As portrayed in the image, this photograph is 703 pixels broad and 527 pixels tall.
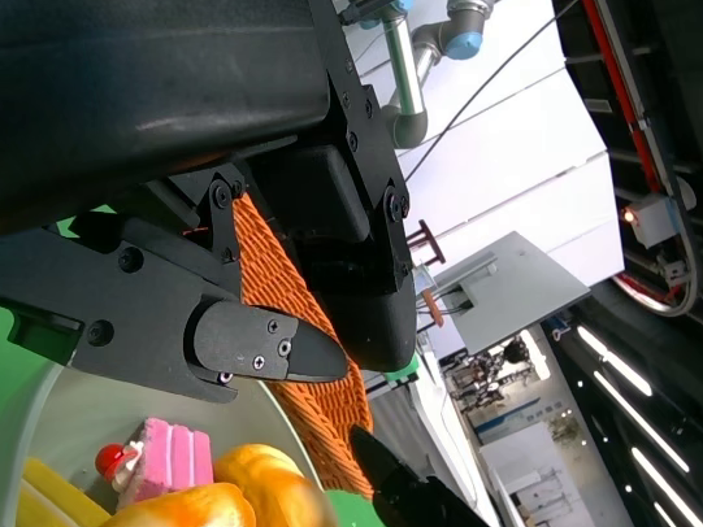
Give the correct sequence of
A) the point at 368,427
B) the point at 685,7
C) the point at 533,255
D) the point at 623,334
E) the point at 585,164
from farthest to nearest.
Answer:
the point at 623,334 → the point at 685,7 → the point at 585,164 → the point at 533,255 → the point at 368,427

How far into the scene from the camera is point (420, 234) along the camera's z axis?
4.391 ft

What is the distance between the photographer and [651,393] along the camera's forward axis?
18.188ft

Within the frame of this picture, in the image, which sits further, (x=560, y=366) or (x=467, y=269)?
(x=560, y=366)

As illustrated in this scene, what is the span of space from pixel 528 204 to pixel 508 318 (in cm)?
80.1

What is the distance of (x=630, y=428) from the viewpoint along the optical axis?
18.565ft

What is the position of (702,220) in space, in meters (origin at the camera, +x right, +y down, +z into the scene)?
(3.112, -0.387, 4.504)

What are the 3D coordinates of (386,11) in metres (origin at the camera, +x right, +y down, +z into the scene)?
(0.090, -0.651, 1.292)

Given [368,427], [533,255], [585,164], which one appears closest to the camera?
[368,427]

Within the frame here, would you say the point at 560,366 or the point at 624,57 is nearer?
the point at 624,57

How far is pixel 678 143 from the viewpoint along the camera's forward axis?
4.244 m

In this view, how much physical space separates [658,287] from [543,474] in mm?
2413

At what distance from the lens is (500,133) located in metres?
1.864

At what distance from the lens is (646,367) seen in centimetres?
557.2

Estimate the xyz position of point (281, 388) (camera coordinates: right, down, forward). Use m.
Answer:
(-0.047, 0.083, 0.337)

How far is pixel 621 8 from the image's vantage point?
3.616 metres

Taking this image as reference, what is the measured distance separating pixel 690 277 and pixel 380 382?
16.041 feet

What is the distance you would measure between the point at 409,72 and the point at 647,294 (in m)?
5.130

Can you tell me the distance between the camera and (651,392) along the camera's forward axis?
553.4cm

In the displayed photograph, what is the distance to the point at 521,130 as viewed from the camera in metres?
1.867

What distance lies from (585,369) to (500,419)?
3.632 ft

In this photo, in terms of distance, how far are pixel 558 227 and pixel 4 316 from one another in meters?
2.127

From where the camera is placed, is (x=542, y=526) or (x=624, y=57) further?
(x=542, y=526)
